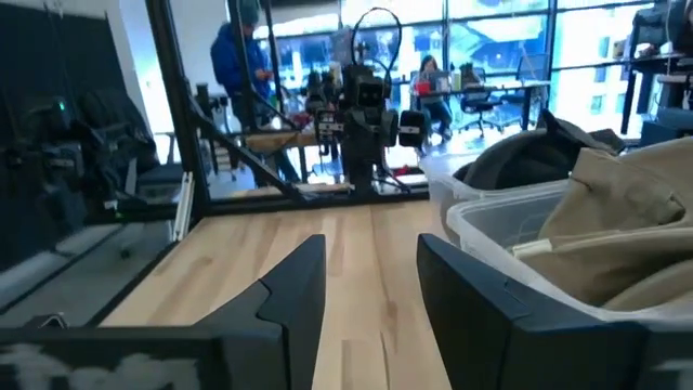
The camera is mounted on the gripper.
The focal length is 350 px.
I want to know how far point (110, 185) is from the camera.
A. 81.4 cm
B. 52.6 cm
A
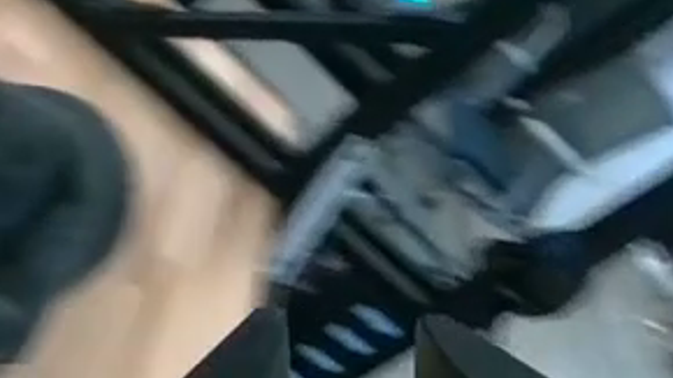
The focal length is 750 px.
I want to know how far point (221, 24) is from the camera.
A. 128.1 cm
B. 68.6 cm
B
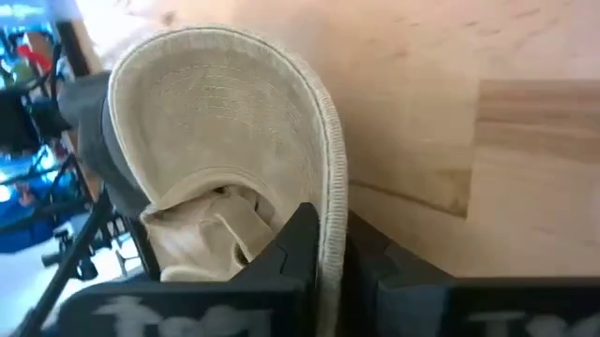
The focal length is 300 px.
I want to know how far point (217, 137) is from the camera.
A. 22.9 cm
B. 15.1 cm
B
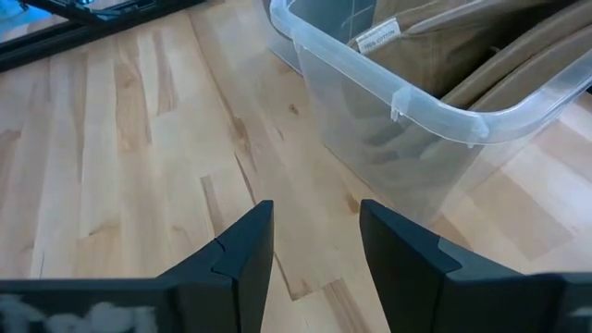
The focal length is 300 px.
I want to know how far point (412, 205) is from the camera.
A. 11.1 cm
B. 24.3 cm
B
